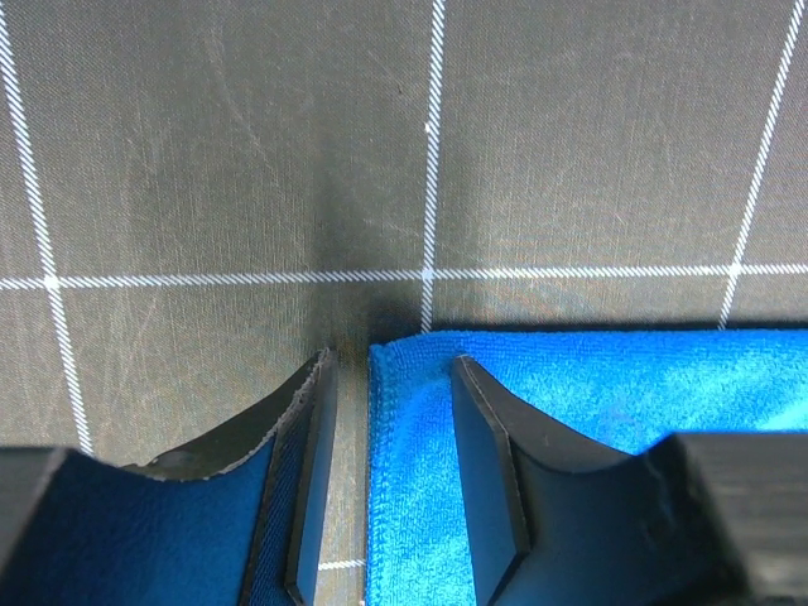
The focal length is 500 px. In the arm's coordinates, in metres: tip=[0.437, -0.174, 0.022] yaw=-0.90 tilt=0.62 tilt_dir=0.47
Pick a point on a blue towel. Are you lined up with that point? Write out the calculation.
Blue towel: pixel (626, 388)
Where the gripper would land if lowered straight down: (393, 365)
Offset right in the image ≈ 0.078 m
Offset up in the image ≈ -0.012 m
Image right, in the arm's axes = (cos(yaw), sin(yaw)) = (cos(-0.90), sin(-0.90)) = (0.622, -0.783)
Image up, in the arm's axes = (-sin(yaw), cos(yaw)) = (0.783, 0.622)
Move = offset right × image right + offset up × image up = 0.078 × (0.622, -0.783) + (-0.012) × (0.783, 0.622) = (0.039, -0.069) m
Goal = tip + move = (0.437, -0.174) + (0.039, -0.069) = (0.476, -0.243) m
Distance to move = √(0.039² + (-0.069)²) = 0.079 m
Lined up (within 0.02 m)? 0.079 ≥ 0.02, so no
